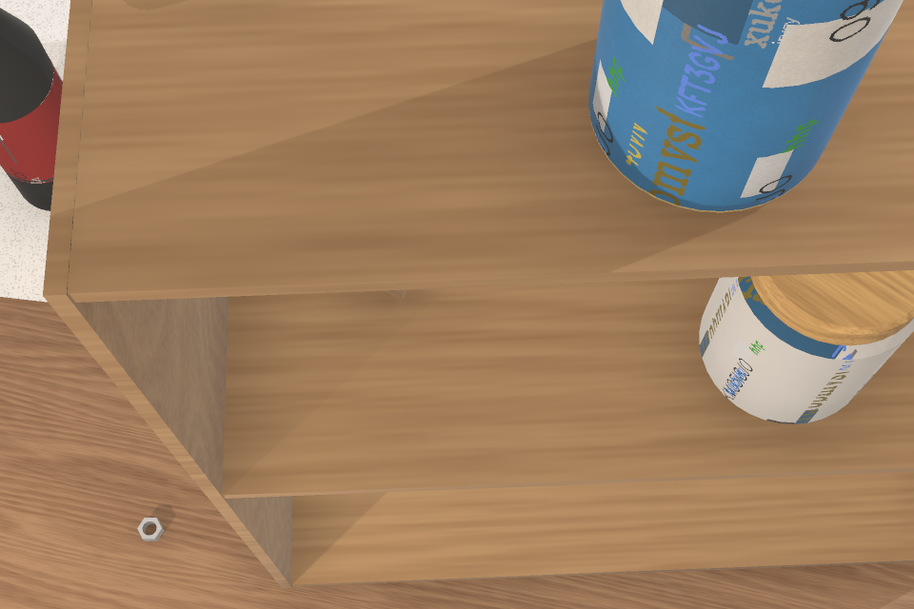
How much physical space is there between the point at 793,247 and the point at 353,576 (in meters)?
0.47

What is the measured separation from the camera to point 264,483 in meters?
0.54

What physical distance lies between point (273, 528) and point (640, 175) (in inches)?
16.20

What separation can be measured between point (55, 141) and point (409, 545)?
32.9cm

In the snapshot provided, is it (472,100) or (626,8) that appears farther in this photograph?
(472,100)

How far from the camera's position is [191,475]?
501 mm

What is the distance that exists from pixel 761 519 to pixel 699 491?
40mm

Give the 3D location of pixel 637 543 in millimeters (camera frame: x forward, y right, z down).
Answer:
(747, 107, 142)

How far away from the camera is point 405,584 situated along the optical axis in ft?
2.45

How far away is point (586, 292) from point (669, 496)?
235mm

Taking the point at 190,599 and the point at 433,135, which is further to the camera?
the point at 190,599

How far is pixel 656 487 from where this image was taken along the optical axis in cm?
76.0

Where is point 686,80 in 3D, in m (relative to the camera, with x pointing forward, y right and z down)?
(0.281, 0.051, -0.050)

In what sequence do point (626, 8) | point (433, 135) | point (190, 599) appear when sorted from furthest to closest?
point (190, 599) → point (433, 135) → point (626, 8)

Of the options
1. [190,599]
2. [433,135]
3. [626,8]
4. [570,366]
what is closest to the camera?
[626,8]

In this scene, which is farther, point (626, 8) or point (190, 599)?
point (190, 599)

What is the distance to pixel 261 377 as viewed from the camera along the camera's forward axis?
555 millimetres

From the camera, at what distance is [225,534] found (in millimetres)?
758

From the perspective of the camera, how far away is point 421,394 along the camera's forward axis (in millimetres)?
551

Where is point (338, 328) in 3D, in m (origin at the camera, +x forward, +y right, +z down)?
(0.563, -0.053, 0.011)

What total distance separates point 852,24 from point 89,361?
0.64 meters

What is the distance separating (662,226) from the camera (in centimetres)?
33.5

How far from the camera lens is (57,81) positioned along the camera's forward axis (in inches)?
29.74
